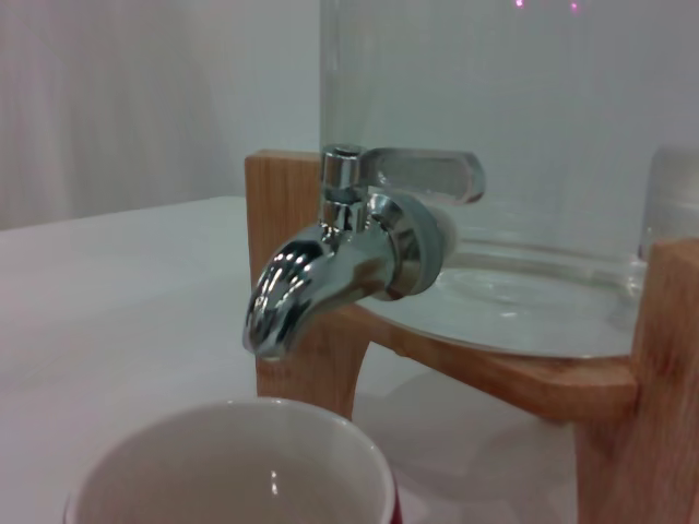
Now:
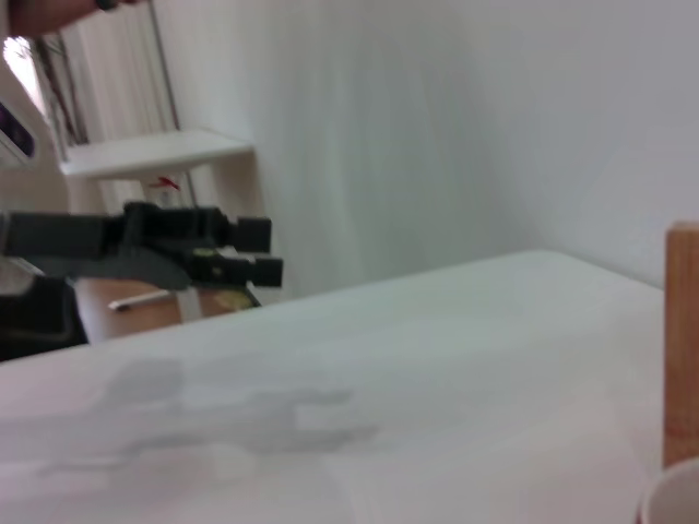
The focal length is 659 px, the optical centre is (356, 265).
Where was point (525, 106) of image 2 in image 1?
[219, 45]
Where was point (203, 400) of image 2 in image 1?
out of view
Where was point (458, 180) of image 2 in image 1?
[160, 123]
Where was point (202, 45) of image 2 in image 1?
out of view
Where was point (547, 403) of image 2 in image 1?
[185, 356]
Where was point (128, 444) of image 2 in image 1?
out of view
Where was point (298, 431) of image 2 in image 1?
out of view
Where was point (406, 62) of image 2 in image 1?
out of view
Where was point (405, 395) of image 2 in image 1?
[22, 356]
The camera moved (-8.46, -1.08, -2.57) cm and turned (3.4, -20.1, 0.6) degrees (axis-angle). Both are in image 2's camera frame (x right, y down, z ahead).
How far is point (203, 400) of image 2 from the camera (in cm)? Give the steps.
In image 1: out of view, so can't triangulate
Depth by eye ≈ 48.3 cm
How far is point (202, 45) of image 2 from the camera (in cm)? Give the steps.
In image 1: out of view, so can't triangulate
Depth by eye ≈ 218.5 cm
